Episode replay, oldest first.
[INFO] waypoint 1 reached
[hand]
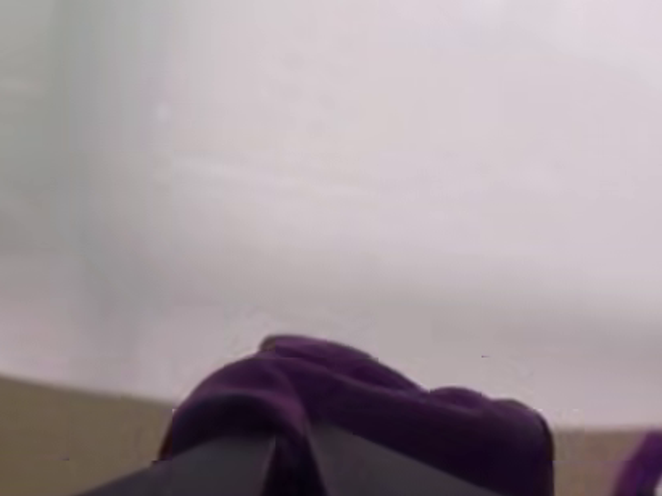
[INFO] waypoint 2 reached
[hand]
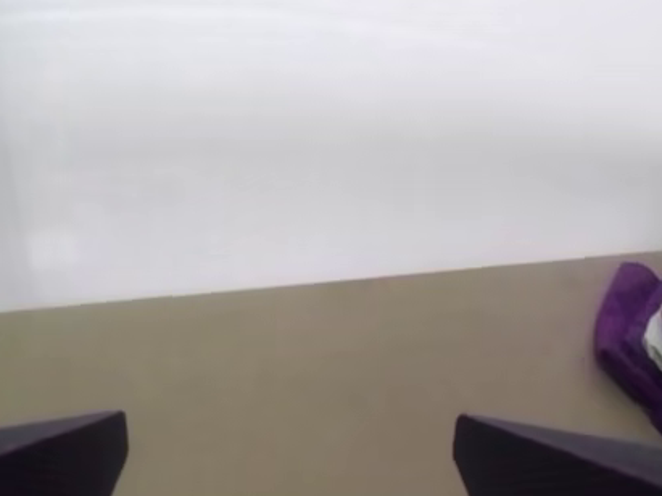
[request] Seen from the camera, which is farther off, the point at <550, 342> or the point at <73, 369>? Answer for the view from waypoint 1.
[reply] the point at <550, 342>
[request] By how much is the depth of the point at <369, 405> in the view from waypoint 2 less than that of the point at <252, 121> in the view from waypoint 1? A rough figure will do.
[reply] 0.10 m
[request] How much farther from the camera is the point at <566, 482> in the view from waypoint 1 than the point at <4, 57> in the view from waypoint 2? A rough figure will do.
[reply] 0.26 m
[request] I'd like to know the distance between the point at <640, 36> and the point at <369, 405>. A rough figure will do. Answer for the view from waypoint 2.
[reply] 0.60 m
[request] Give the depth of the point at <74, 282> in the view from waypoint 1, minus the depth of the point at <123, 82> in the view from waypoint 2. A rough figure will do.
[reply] 0.18 m
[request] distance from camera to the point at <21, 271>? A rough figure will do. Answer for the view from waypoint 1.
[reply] 0.63 m
